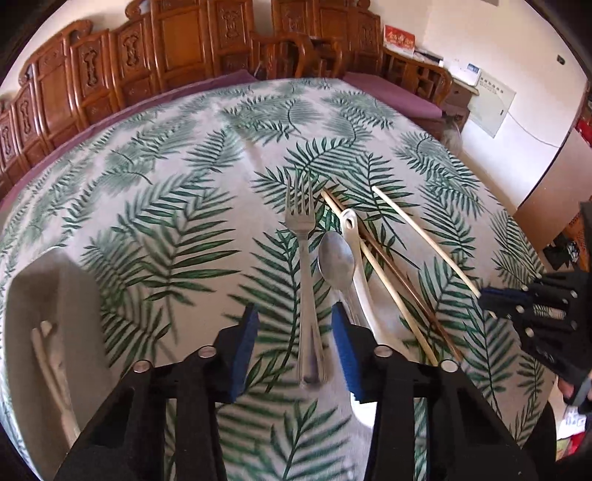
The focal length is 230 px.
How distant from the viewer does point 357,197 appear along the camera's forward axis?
0.741 feet

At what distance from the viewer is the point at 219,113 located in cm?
32.6

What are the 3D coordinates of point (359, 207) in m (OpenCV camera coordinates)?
(0.064, -0.044, 0.218)

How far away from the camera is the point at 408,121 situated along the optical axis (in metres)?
0.376

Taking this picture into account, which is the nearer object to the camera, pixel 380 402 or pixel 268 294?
pixel 380 402

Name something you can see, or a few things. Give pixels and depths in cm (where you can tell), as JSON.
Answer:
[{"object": "white spoon", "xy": [357, 259], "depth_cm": 18.0}, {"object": "white utensil", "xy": [51, 363]}, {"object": "steel fork", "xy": [306, 281], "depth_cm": 17.0}, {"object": "grey tray", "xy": [55, 281]}, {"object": "metal spoon", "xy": [335, 259], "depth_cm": 17.2}, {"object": "pale chopstick", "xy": [393, 294], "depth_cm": 16.6}]

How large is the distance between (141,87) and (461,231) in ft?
4.107

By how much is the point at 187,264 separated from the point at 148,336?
0.222 feet

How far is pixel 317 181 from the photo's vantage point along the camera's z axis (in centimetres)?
23.2

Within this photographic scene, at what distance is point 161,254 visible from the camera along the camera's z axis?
0.573 ft

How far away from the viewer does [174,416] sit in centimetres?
10.8

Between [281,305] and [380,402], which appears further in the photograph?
[281,305]

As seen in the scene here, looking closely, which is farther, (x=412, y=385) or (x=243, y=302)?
(x=243, y=302)

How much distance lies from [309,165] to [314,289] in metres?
0.150

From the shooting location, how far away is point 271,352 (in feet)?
0.464

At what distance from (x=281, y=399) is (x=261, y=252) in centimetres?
11.2

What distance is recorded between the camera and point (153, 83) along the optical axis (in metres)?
0.678

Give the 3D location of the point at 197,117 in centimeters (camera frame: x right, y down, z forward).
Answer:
(-17.0, -23.4, 31.8)
